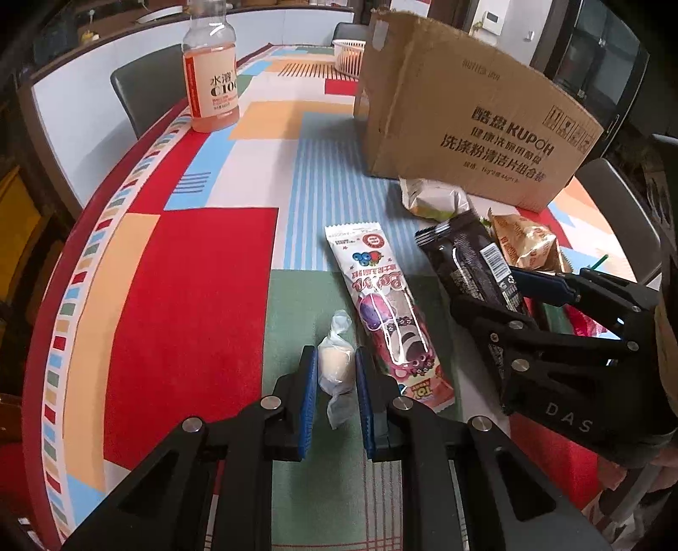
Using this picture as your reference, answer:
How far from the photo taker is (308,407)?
78 mm

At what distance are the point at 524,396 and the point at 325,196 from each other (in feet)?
0.608

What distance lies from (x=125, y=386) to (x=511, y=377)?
0.620ft

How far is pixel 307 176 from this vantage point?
0.208 m

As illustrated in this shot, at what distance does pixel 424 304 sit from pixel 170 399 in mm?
160

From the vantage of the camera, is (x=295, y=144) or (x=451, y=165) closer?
(x=451, y=165)

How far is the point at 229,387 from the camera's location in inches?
4.71

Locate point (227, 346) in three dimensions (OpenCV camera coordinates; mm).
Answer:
(-59, 32, 130)

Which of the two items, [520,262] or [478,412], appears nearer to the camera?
[478,412]

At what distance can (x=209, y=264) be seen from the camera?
0.505 feet

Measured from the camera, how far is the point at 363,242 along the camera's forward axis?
165mm

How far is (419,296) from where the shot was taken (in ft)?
0.528

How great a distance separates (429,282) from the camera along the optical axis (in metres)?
0.168

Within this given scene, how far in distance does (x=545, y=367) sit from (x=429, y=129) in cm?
18.1

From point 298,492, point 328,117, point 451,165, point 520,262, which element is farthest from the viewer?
point 328,117

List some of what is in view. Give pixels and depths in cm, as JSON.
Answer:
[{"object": "bench", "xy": [190, 296], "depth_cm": 14.1}, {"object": "small white candy", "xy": [335, 363], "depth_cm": 11.8}]

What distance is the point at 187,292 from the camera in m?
0.142

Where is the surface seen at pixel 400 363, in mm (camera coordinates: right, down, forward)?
(33, 38, 126)
